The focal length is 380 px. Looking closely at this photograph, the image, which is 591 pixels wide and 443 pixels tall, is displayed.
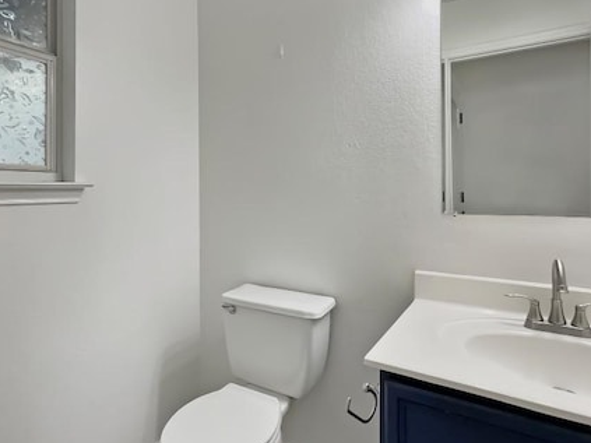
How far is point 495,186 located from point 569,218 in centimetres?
21

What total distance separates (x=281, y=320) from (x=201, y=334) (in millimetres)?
651

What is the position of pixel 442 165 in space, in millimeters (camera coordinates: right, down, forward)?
(494, -195, 1297)

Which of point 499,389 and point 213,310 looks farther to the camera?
point 213,310

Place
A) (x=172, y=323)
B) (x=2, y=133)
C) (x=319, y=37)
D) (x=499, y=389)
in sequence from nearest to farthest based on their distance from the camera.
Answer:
(x=499, y=389) → (x=2, y=133) → (x=319, y=37) → (x=172, y=323)

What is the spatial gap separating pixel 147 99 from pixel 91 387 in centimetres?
117

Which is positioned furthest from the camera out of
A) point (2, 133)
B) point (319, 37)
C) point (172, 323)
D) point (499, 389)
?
point (172, 323)

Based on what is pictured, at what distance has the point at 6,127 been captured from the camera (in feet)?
3.96

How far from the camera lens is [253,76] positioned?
1641 millimetres

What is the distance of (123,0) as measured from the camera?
1.44 m

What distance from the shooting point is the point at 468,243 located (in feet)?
4.24

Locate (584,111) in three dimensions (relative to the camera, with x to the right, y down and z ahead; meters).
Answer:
(0.83, -0.32, 1.11)

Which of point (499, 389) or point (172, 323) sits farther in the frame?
point (172, 323)

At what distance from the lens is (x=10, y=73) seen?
1208 millimetres

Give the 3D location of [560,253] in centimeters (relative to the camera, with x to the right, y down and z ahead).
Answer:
(79, 9, 118)

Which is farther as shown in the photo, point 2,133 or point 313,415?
point 313,415

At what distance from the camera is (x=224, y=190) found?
5.84ft

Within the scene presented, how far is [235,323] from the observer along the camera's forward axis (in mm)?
1562

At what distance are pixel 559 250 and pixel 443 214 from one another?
0.33 metres

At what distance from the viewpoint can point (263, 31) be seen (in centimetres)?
160

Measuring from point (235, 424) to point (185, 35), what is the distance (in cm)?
165

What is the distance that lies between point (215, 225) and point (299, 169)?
535mm

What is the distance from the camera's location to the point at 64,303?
52.7 inches
